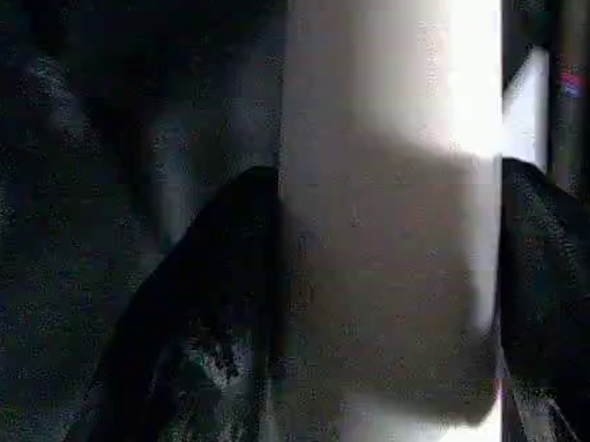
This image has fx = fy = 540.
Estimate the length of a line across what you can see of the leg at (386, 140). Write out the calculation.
Physical size ≈ 3.7 cm
Edges: (282, 140), (499, 141)
Apparent size = sqrt((499 - 282)^2 + (141 - 140)^2) = 217 px
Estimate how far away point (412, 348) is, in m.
0.080
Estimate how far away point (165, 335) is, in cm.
6.3
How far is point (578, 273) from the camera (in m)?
0.071
